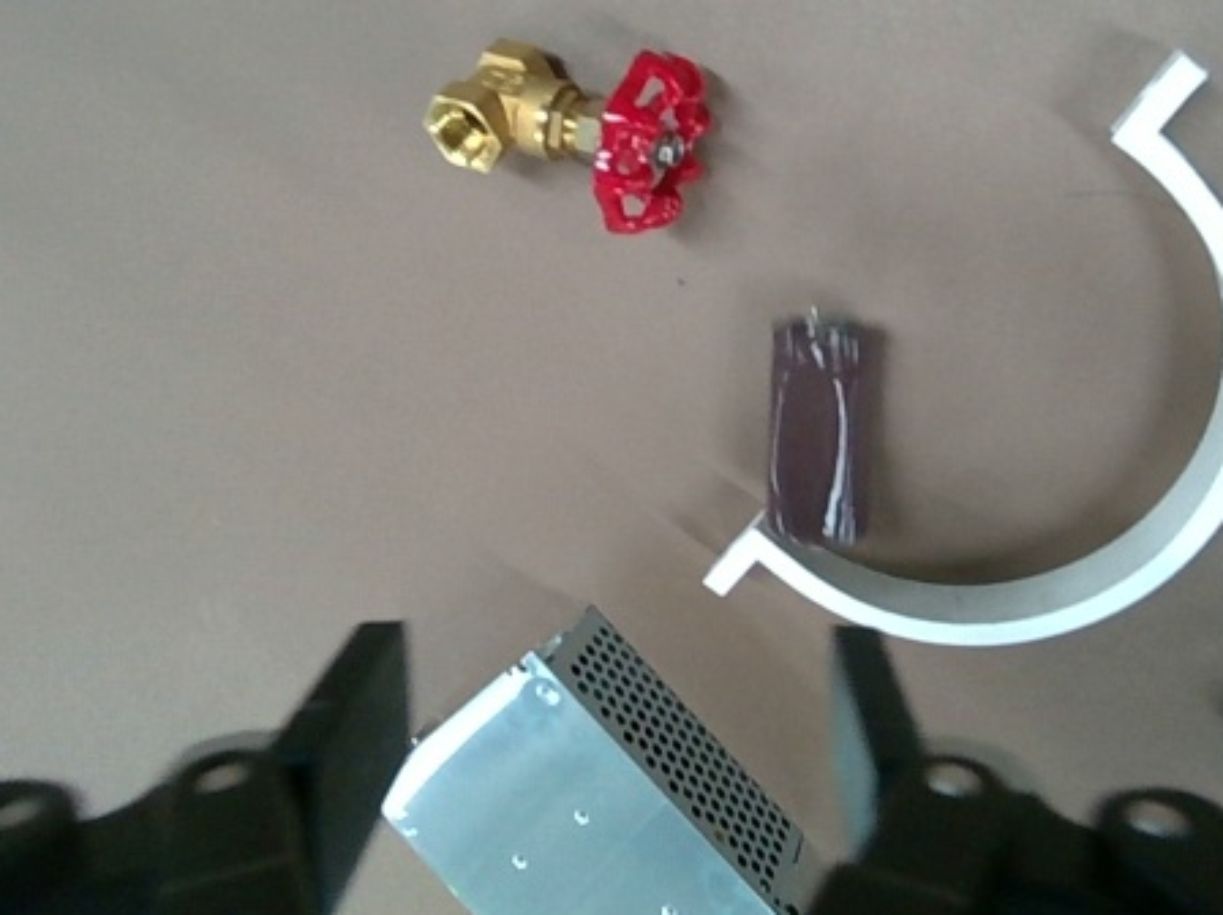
- Compared with 0.7 inches, is the brown capacitor narrower? (yes/no)
- no
- quick one: does the brown capacitor move right or left to get to the red valve?
- left
- Relative to the photo, should the brown capacitor be pushed down or up so it arrives at the red valve?
- up
